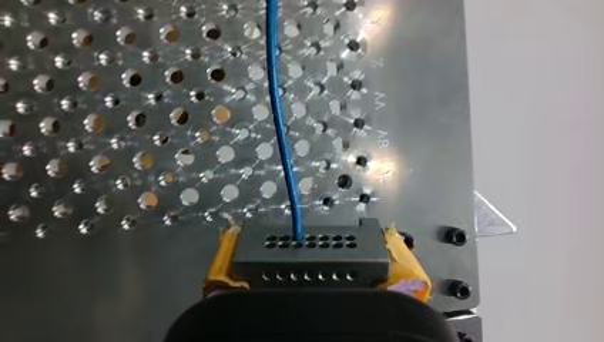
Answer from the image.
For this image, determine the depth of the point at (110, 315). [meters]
Approx. 0.216 m.

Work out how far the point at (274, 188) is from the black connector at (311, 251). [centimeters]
Approx. 11.1 cm.

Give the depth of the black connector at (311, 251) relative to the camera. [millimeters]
Approx. 113 mm.

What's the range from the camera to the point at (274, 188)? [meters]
Approx. 0.222 m.

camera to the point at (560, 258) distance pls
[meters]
Approx. 0.268 m.

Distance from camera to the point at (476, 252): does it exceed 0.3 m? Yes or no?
No.

